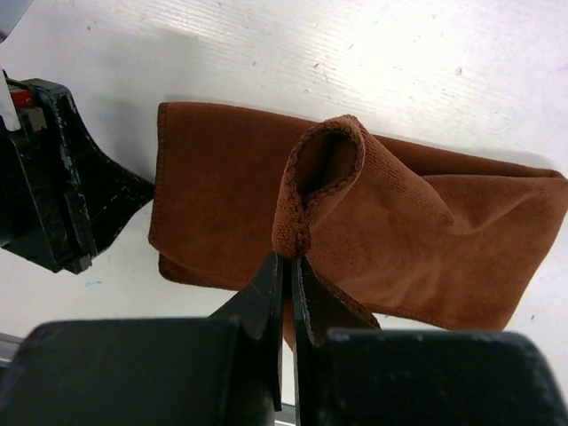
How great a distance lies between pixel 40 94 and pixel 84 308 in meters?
0.230

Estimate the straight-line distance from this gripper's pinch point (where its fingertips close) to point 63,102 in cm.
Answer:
13.0

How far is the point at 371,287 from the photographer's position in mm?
289

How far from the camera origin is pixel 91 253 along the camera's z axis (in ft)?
0.661

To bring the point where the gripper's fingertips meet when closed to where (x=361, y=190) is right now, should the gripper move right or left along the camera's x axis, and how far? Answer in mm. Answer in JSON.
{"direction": "right", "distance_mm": 52}

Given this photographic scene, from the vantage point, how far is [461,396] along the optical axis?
0.097 feet

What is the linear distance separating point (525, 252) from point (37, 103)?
0.342m

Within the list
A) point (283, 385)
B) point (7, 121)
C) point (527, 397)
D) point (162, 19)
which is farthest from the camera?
point (283, 385)

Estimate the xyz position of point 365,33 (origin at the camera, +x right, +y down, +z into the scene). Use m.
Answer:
(0.051, -0.128, 0.239)

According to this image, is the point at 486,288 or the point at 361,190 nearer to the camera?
the point at 361,190

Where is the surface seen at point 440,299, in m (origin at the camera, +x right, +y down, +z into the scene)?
(0.130, 0.070, 0.302)

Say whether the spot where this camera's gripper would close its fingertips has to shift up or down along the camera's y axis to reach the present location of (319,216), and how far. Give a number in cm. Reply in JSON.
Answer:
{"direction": "up", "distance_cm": 1.9}

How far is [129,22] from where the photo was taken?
0.791 ft

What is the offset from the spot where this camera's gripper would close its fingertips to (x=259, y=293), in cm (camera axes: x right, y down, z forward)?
(-0.7, 0.3, -5.2)

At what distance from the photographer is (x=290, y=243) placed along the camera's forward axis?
0.447 ft

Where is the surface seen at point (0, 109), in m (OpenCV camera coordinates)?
(-0.120, -0.045, 0.142)

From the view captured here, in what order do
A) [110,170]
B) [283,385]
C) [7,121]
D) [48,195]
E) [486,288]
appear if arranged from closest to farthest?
[7,121] < [48,195] < [110,170] < [486,288] < [283,385]

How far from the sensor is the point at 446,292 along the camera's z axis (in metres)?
0.299

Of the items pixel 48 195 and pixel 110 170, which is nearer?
pixel 48 195

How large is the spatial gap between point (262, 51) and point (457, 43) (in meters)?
0.136

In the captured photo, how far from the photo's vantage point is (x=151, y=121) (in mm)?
263

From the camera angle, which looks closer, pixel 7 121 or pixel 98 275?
pixel 7 121

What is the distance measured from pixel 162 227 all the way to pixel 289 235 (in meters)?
0.175

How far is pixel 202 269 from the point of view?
0.968ft

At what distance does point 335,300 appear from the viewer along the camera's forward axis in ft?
0.301

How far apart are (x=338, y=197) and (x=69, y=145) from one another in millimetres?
137

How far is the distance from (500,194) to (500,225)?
0.030 metres
